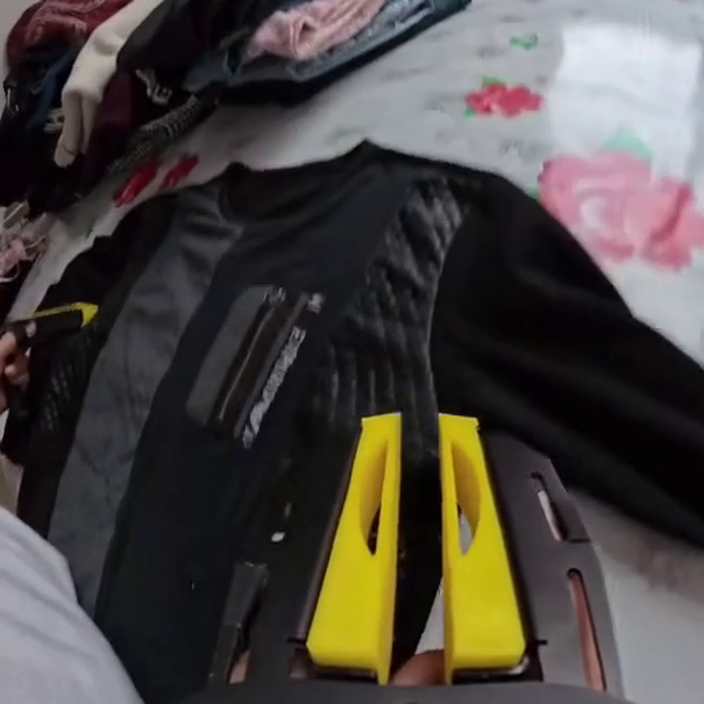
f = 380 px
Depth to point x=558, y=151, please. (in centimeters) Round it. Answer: 27 cm from the camera.
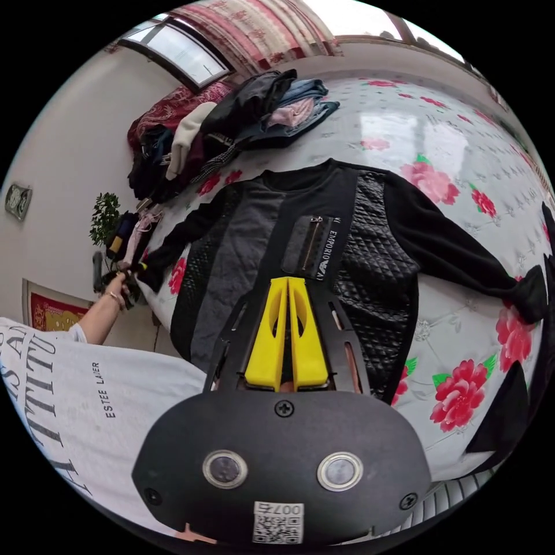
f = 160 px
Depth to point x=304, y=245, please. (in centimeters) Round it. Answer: 28 cm from the camera.
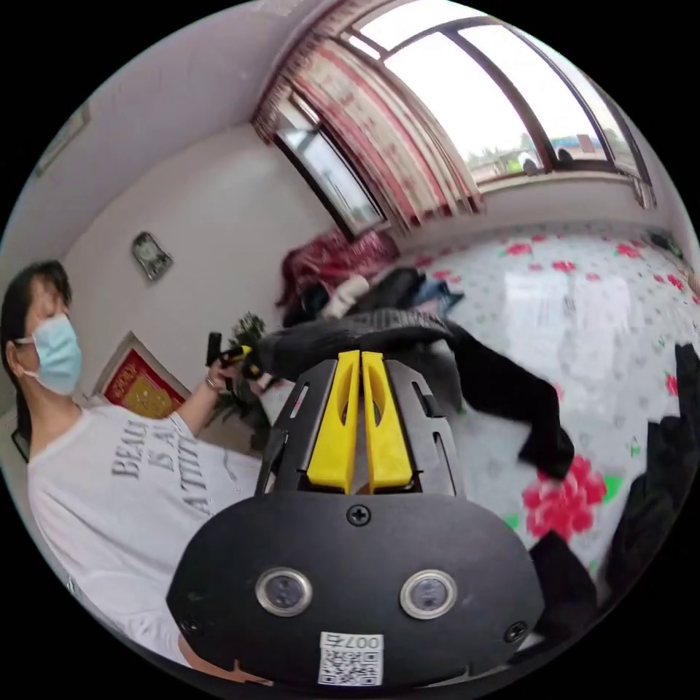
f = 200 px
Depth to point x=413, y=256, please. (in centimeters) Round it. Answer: 171 cm from the camera.
